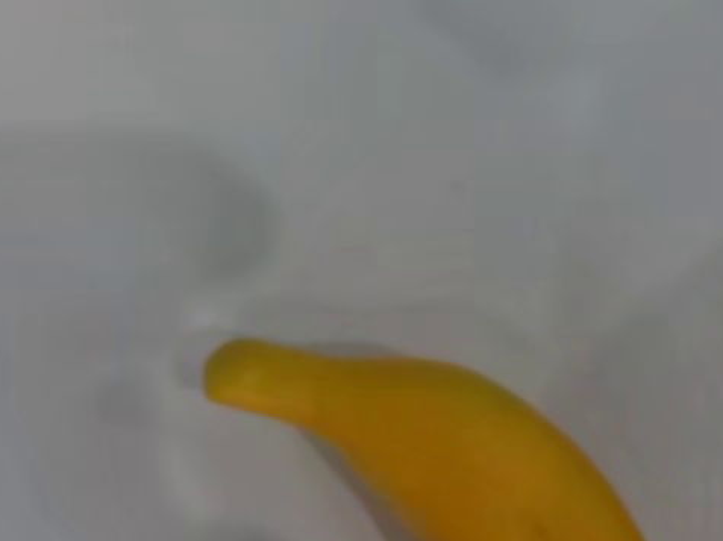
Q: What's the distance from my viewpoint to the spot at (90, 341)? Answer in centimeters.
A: around 19.1 centimeters
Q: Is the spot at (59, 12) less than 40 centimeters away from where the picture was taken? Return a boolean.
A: true
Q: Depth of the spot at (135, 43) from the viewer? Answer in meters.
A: around 0.199 meters
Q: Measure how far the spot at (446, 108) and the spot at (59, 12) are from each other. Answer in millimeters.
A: around 85 millimeters
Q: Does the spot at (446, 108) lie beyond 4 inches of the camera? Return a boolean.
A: true
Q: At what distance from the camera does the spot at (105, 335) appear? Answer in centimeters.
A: around 19.1 centimeters
